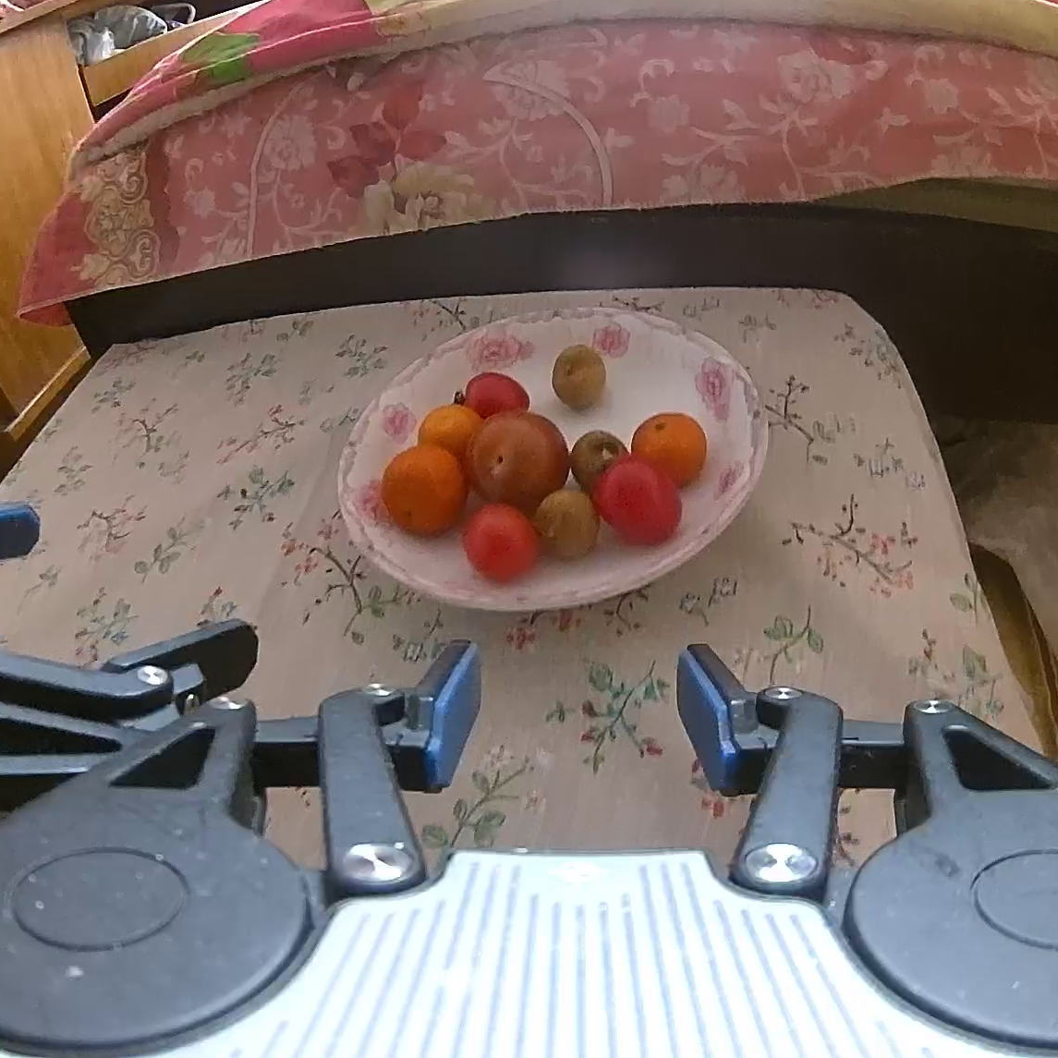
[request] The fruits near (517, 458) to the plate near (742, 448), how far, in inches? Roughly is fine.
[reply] 4 inches
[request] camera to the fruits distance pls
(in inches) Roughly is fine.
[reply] 11 inches
